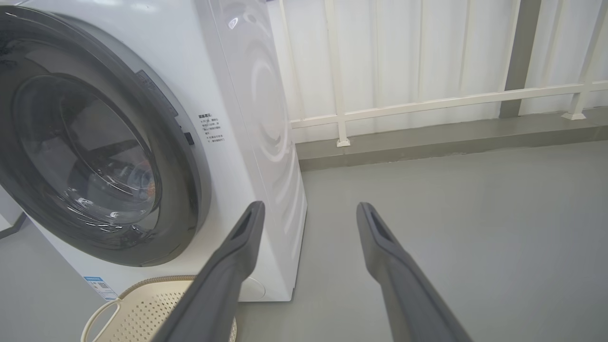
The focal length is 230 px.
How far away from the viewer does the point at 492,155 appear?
110.8 centimetres

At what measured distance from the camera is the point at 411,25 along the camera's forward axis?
3.459ft

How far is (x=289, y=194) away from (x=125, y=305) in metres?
0.501

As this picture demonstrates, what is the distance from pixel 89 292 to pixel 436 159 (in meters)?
1.558

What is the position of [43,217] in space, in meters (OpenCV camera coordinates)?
(-0.572, 0.062, 0.491)

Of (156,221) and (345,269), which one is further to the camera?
(345,269)

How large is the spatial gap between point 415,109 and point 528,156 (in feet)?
1.848

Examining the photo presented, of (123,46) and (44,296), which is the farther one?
(44,296)

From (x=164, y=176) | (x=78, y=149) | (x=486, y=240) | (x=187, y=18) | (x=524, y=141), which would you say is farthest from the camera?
(x=524, y=141)

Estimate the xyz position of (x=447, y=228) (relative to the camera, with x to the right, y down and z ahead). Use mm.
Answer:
(481, 128, 759)

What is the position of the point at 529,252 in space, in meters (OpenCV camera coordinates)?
(0.632, 0.176, 0.616)

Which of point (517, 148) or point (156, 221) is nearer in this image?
point (156, 221)

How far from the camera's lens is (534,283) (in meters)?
0.541

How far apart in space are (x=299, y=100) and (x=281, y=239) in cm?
93.1

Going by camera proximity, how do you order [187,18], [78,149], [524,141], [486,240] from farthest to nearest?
1. [524,141]
2. [486,240]
3. [78,149]
4. [187,18]

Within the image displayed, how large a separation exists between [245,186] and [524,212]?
0.916 meters

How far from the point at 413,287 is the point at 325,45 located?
51.44 inches

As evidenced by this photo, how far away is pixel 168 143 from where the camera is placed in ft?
1.135

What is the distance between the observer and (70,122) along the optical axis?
0.475m

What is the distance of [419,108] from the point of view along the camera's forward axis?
1.218m

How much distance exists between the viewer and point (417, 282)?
69 millimetres

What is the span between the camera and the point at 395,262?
0.254 feet

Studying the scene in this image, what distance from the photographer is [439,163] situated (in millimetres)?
1132
